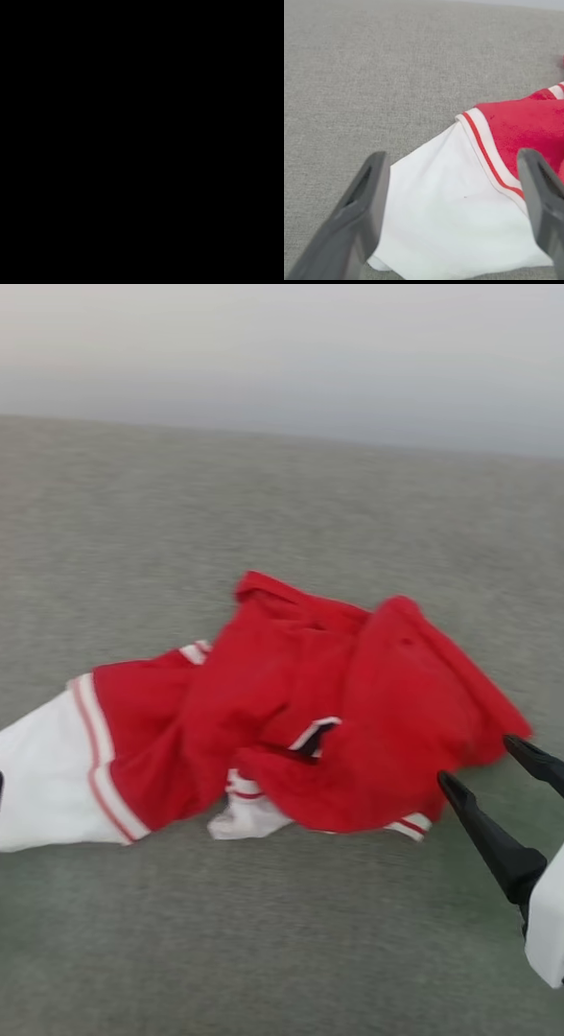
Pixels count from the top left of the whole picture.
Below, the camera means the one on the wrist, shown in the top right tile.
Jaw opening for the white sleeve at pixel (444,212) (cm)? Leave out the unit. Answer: 8.9
